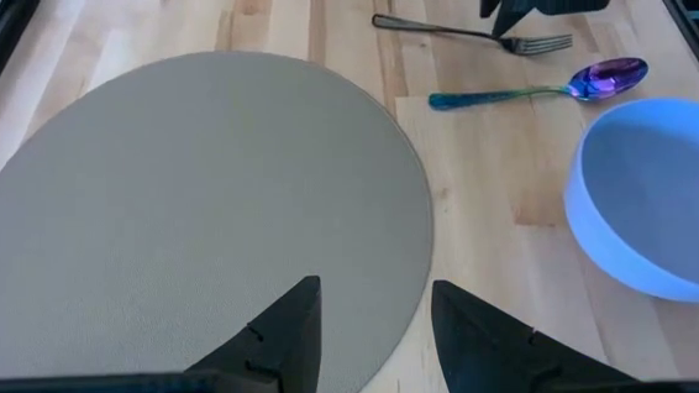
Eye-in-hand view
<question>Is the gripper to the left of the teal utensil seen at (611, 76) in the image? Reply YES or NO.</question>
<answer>YES</answer>
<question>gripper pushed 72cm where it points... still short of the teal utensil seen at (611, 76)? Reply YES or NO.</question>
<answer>NO</answer>
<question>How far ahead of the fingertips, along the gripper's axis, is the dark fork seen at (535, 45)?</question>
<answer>about 0.363m</answer>
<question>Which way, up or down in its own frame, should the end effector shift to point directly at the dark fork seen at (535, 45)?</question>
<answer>up</answer>
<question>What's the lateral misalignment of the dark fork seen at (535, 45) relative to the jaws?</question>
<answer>0.189m right</answer>
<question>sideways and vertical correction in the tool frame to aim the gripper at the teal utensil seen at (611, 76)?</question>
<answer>0.238m right, then 0.061m up</answer>
